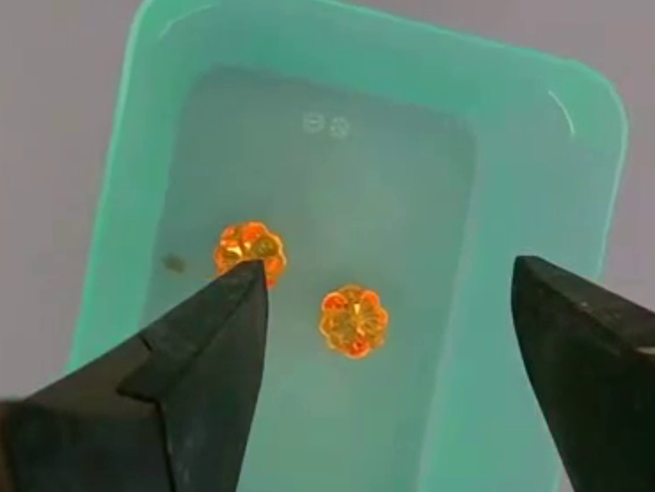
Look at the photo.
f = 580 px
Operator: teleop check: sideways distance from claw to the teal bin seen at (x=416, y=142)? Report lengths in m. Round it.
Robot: right by 0.02 metres
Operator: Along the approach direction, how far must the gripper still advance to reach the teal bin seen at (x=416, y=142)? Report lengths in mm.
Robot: roughly 104 millimetres
